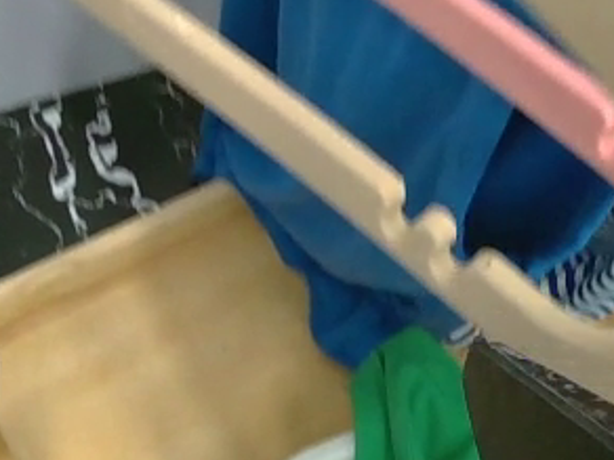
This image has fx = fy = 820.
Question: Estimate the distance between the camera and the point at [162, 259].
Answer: It's roughly 58.9 centimetres from the lens.

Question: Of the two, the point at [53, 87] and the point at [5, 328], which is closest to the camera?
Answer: The point at [5, 328] is the nearer one.

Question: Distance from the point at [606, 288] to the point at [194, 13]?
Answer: 43.9 centimetres

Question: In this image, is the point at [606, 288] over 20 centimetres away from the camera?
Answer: yep

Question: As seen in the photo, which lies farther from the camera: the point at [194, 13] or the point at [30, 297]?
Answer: It would be the point at [194, 13].

